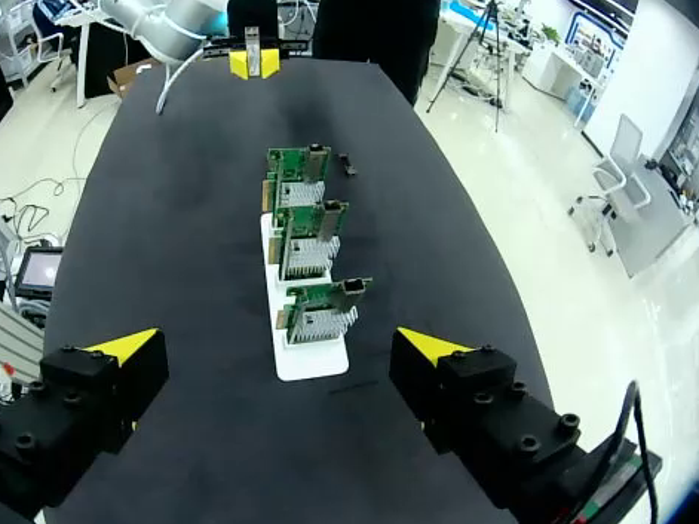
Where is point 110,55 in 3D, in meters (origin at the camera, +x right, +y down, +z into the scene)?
(-1.681, -1.490, 1.406)

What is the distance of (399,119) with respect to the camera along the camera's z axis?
624 millimetres

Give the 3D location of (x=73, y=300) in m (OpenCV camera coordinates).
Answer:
(-0.349, 0.064, 0.288)

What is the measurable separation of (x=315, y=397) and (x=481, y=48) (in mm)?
4590

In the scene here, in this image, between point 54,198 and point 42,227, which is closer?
point 42,227

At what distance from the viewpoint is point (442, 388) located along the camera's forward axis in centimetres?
8.6

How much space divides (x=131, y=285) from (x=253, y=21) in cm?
38.0

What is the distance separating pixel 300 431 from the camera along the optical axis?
29.7 centimetres

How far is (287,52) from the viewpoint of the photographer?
13.03 inches

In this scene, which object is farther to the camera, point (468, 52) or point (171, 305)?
point (468, 52)

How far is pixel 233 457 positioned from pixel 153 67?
86.3 cm

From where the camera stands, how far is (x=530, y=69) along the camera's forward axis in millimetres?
3497

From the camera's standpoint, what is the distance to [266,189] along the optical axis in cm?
33.1

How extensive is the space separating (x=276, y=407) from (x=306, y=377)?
4.6 centimetres

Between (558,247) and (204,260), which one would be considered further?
(558,247)

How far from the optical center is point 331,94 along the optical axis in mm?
626

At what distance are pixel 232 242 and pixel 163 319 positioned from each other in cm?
13.6

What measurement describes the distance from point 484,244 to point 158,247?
0.493 meters

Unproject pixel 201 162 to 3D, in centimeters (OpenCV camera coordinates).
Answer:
(-23.9, -16.1, 45.2)

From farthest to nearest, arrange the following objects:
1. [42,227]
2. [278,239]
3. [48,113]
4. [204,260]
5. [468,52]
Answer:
[468,52], [48,113], [42,227], [204,260], [278,239]

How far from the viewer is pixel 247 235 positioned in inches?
15.87

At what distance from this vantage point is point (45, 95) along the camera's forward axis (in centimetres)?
150.9

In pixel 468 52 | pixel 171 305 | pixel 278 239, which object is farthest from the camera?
pixel 468 52
